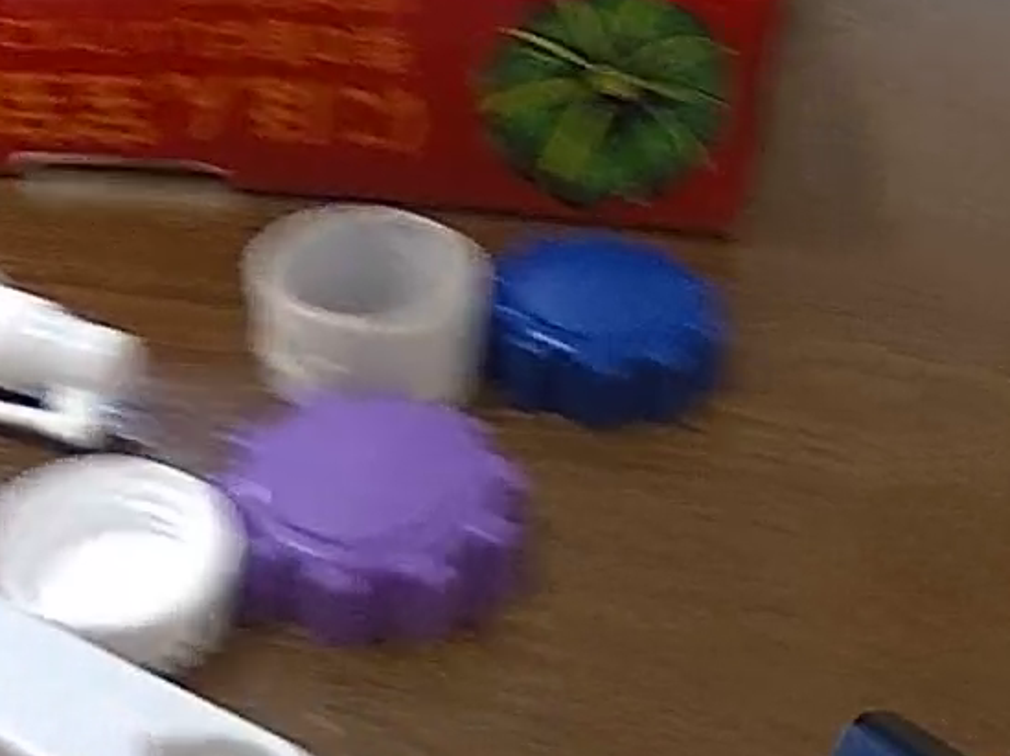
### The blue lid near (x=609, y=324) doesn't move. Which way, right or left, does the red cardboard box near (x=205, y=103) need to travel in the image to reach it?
Right

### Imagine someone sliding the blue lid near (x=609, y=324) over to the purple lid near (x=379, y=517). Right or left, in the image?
Left

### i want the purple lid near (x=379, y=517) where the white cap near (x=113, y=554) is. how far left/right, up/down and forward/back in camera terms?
4.4 cm left, 0.6 cm down, 0.6 cm back

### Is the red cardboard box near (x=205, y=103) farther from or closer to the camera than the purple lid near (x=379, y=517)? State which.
Farther

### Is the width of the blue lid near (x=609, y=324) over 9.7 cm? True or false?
False

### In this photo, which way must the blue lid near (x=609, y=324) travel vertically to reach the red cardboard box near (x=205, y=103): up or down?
Up

